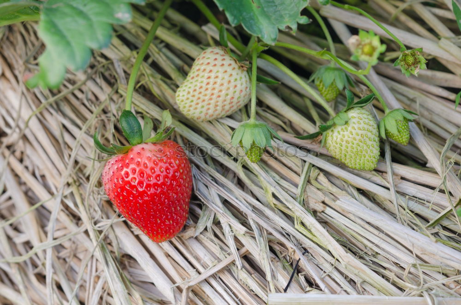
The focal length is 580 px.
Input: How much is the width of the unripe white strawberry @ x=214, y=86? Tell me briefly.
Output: From the image, the width of the unripe white strawberry @ x=214, y=86 is estimated at 27 mm.
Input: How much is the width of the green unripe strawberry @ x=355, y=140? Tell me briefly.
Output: From the image, the width of the green unripe strawberry @ x=355, y=140 is estimated at 22 mm.
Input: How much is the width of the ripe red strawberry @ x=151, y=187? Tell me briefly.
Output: From the image, the width of the ripe red strawberry @ x=151, y=187 is estimated at 34 mm.
